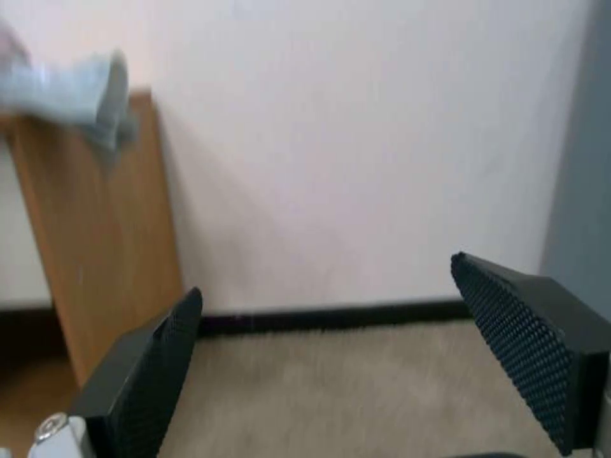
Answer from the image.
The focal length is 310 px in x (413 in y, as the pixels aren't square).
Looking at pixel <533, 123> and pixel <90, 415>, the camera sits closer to pixel <90, 415>.
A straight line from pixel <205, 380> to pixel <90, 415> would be 25.0 in long.
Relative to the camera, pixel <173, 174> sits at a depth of 25.2 in.
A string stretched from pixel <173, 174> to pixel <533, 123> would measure 29.6 in.
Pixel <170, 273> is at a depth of 25.4 in.
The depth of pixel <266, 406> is 23.8 in.
